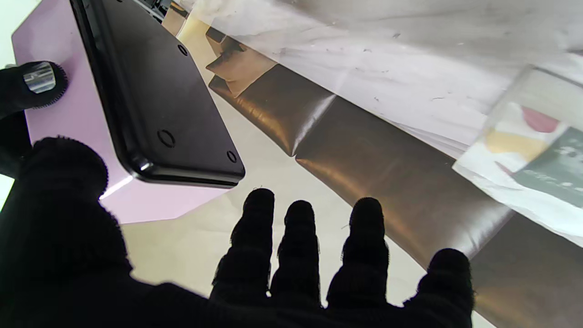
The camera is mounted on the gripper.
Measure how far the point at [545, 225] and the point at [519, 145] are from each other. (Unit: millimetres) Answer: 83 millimetres
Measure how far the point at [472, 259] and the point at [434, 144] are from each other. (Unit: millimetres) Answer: 200 millimetres
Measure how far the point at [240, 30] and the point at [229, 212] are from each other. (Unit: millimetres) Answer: 423 millimetres
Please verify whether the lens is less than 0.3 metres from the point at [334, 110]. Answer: no
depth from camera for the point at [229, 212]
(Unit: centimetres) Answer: 62.8 centimetres
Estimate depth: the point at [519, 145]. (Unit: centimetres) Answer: 15.1 centimetres
